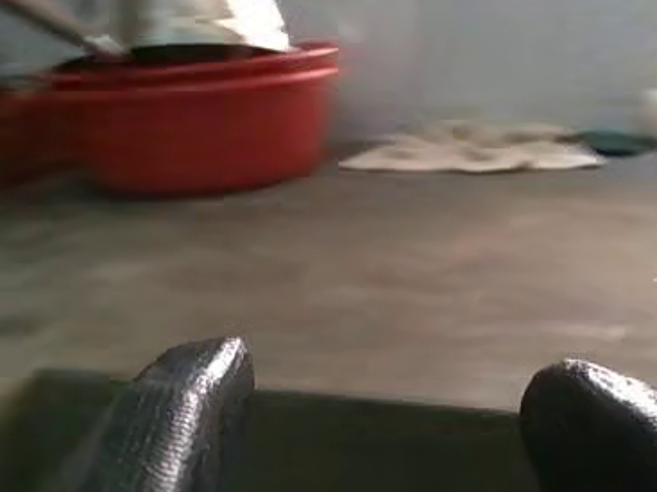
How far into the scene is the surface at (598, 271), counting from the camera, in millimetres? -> about 377 mm
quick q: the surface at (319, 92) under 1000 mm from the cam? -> yep
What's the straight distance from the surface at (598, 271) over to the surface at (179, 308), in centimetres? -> about 21.7 cm
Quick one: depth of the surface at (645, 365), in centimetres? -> about 26.9 cm
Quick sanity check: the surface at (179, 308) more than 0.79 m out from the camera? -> nope
